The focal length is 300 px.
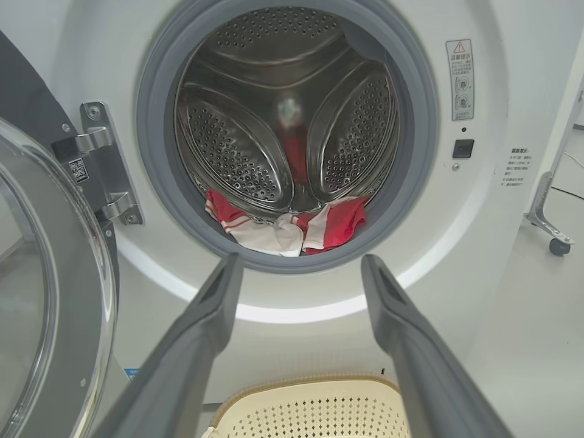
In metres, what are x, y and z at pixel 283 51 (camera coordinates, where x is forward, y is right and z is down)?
(0.541, -0.016, -0.308)

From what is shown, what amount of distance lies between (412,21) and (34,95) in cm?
31.9

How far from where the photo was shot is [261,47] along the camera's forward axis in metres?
0.543

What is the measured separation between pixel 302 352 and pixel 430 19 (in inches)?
17.04

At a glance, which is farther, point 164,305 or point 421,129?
point 164,305

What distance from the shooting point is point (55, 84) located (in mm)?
266

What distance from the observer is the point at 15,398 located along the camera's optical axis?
0.206 metres

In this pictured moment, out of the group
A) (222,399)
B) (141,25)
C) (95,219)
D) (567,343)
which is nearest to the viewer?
(95,219)

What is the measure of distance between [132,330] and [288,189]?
0.409 meters

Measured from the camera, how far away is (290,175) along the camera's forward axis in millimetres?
664

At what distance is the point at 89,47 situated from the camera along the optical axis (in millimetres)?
262

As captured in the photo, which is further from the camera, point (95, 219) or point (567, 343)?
point (567, 343)

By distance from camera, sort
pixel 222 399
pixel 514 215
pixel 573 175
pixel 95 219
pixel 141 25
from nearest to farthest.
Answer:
pixel 95 219, pixel 141 25, pixel 514 215, pixel 222 399, pixel 573 175

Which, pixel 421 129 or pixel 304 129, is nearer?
pixel 421 129

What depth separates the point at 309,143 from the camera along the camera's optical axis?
24.67 inches

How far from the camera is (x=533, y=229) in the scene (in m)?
1.009

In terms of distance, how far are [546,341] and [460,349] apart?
1.096 ft

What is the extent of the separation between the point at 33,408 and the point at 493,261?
1.576 feet

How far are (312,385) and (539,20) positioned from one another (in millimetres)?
483

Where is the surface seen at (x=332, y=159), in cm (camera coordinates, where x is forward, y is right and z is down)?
(66.1, 8.9, -13.1)

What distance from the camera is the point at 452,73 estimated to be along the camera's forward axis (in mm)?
280

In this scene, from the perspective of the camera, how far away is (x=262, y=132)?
0.619 m

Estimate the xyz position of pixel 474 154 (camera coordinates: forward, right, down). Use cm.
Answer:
(31.8, 20.2, -7.1)
